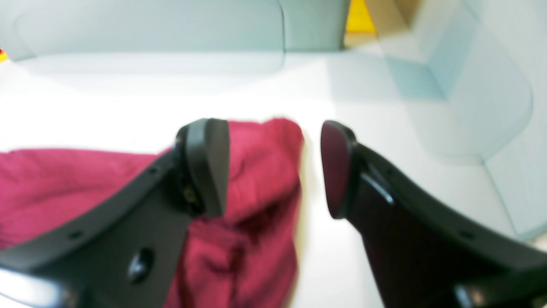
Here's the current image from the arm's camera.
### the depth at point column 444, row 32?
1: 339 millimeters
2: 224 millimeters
1

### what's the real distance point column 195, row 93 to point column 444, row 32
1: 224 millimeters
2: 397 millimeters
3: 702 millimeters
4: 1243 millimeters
2

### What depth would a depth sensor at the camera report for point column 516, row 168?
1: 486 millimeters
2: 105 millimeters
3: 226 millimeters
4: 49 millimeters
3

